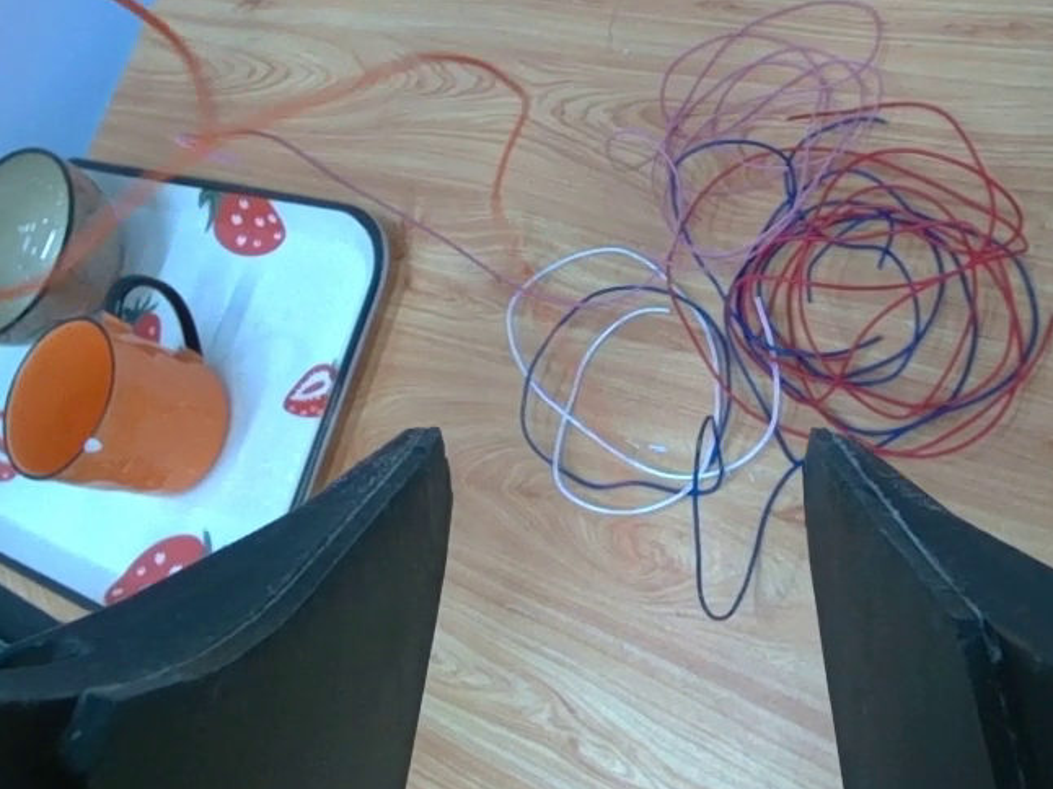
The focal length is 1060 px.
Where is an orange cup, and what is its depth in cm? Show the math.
Pixel: (121, 411)
Edges: (108, 486), (133, 275)
Apparent size = √((133 − 108)² + (486 − 275)²) = 212 px
Actual size ≈ 11.6 cm
Depth = focal length × actual size ÷ apparent size = 1060 × 11.6 ÷ 212 = 58.0 cm
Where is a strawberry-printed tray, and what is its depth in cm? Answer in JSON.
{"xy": [273, 260], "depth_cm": 63.9}
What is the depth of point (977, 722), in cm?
7.3
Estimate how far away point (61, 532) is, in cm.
65.3
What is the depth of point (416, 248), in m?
0.60
